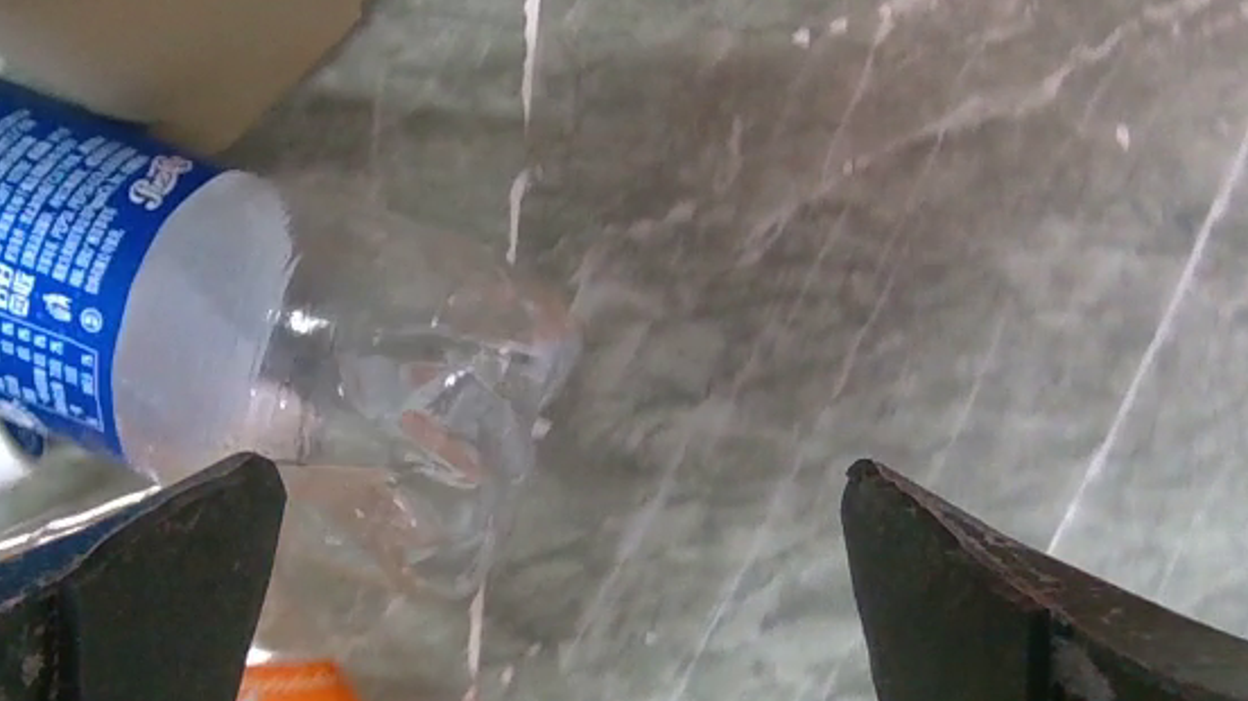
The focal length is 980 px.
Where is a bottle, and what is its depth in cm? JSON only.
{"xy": [204, 315], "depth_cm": 16.7}
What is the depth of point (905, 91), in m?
0.26
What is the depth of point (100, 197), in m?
0.16
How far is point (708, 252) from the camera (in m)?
0.25
